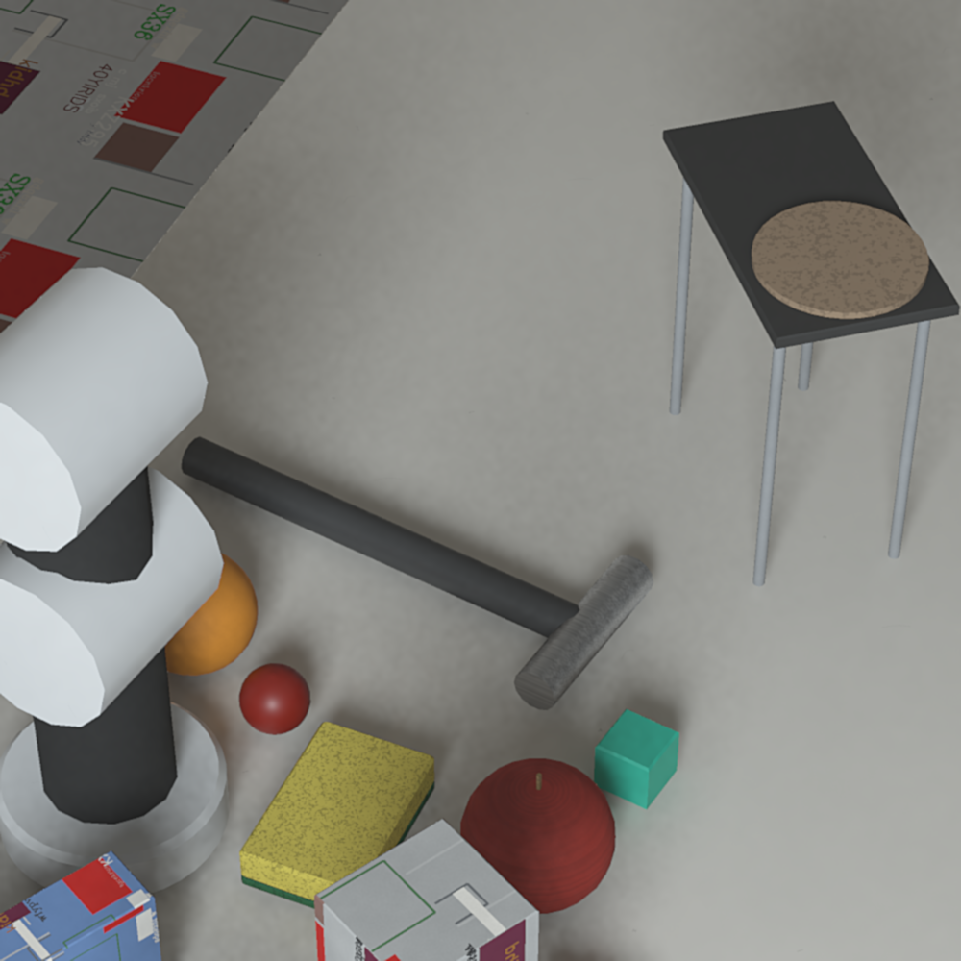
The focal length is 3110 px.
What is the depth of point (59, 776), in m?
1.618
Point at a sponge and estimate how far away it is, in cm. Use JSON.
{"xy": [335, 813], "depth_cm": 165.1}
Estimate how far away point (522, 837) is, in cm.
158.6
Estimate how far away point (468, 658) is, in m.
1.770
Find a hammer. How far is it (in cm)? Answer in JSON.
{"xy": [444, 568], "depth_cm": 179.0}
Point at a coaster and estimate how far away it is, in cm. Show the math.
Pixel: (840, 259)
Edge pixels: (751, 259), (928, 259)
Span in pixels = 928 − 751 = 177 px
Physical span ≈ 9.7 cm
Distance = focal length × physical span ÷ span in pixels = 3110 × 9.7 ÷ 177 = 170.4 cm
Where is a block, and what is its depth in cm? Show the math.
Pixel: (636, 758)
Edge pixels: (618, 795), (653, 720)
Span in pixels = √((653 − 618)² + (795 − 720)²) = 83 px
Physical span ≈ 4.5 cm
Distance = focal length × physical span ÷ span in pixels = 3110 × 4.5 ÷ 83 = 168.6 cm
